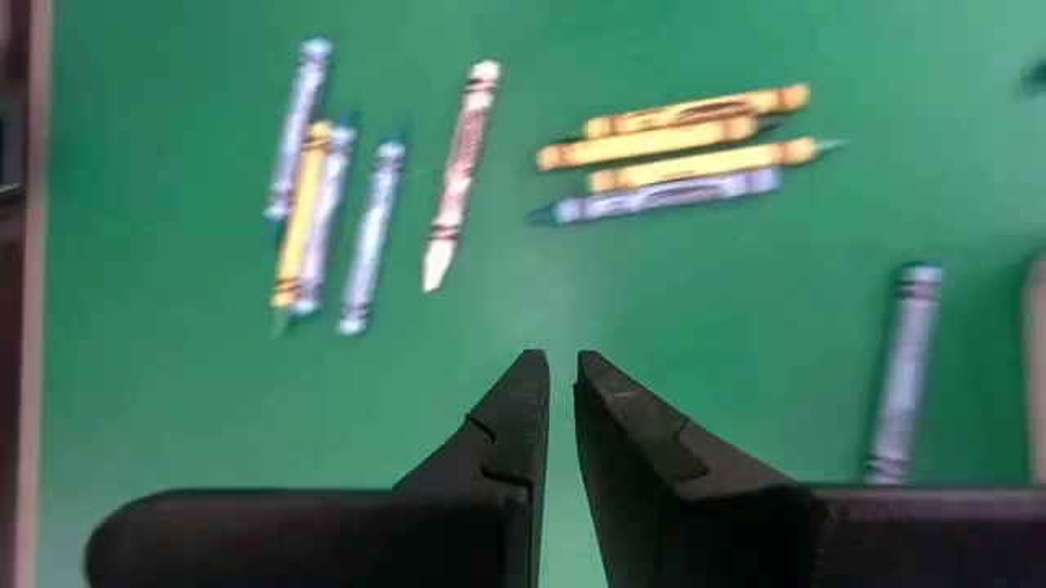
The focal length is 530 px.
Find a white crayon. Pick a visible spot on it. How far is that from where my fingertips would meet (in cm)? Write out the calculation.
Where the fingertips would meet: at (571, 379), depth ≈ 10.9 cm
White crayon: at (458, 172), depth ≈ 20.8 cm
Ahead = object depth − fingertip depth = 20.8 − 10.9 = 9.9 cm
Right of the fingertips ≈ -3.4 cm
Down from the fingertips ≈ -6.4 cm
Total distance = √(ahead² + right² + down²) = √(9.9² + (-3.4)² + (-6.4)²) = 12.3 cm
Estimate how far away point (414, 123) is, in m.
0.220
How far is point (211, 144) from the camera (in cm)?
23.6
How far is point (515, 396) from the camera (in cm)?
8.3
